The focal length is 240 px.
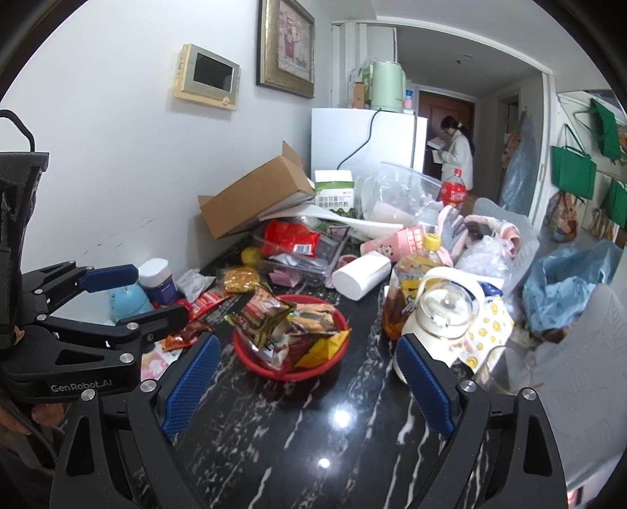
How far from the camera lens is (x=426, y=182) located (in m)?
0.546

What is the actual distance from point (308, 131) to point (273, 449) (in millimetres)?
1293

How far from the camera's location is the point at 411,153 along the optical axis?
2.870 feet

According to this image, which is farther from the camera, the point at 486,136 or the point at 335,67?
the point at 486,136

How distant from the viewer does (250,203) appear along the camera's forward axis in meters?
0.497

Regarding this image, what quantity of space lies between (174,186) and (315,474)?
24.14 inches

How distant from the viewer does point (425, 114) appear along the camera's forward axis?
2793mm

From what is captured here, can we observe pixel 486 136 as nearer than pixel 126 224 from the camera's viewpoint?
No

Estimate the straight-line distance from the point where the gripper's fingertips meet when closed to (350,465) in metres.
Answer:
0.243

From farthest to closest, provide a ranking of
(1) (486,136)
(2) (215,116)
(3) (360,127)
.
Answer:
(1) (486,136) → (3) (360,127) → (2) (215,116)

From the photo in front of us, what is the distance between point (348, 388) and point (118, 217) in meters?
0.522

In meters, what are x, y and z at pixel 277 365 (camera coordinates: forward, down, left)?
(0.309, 0.134, 0.042)

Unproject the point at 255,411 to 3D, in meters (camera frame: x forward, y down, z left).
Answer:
(0.297, 0.208, 0.076)

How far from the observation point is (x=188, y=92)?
1.295 feet

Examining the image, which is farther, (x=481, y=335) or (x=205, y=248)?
(x=205, y=248)

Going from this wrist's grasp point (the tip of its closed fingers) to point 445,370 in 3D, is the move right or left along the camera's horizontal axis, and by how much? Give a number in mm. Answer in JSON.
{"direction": "right", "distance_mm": 54}

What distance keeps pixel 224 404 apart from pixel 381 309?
1.168ft

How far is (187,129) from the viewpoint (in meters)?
0.461

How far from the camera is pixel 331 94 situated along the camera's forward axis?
1311 mm

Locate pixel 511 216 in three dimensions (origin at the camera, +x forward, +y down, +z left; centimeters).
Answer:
(55.7, -16.4, -65.1)

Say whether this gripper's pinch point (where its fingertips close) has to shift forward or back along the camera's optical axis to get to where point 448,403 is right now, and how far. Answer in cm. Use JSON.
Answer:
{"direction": "back", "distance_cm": 6.6}

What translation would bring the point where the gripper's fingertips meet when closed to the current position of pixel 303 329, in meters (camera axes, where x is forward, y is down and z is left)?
(0.162, 0.040, 0.008)

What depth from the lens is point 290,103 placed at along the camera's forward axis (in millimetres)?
881

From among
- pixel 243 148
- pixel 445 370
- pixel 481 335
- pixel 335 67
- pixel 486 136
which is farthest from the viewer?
pixel 486 136

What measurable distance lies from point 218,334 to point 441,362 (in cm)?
41.8

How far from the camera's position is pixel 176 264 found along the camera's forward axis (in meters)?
0.546

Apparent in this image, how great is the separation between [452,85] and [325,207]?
10.606 feet
